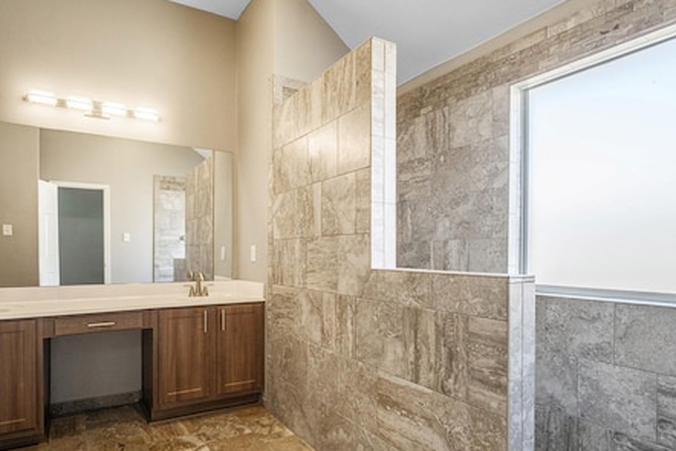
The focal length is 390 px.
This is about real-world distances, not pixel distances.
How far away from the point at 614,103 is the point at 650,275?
1089mm

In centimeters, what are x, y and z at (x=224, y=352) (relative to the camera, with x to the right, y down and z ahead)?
(-88, 97, 284)

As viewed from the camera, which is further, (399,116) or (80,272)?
(399,116)

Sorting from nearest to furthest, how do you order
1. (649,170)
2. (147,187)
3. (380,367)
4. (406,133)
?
(380,367) < (649,170) < (147,187) < (406,133)

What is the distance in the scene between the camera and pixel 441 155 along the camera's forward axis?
350cm

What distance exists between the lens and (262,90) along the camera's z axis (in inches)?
124

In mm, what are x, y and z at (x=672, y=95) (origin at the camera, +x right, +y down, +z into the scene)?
(1838, -711, 2539)

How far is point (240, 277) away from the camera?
10.9 feet

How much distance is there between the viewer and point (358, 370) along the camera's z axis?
2.12 m

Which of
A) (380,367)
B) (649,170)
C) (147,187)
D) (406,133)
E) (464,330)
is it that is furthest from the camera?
(406,133)

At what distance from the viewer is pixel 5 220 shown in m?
2.50

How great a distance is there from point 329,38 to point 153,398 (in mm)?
3105

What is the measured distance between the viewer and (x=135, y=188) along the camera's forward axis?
3.05 m

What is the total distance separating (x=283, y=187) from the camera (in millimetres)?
2857

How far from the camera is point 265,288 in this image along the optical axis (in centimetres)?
302

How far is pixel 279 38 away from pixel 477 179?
6.10 ft

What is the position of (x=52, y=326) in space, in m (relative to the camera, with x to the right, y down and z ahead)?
(-1.81, 0.64, 2.22)

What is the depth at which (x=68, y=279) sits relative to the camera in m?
2.73

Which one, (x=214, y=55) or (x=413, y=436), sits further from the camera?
(x=214, y=55)

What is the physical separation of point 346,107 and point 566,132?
5.47 ft

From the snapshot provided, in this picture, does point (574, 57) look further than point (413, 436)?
Yes

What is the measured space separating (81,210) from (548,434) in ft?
12.0

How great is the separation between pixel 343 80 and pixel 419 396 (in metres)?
1.71
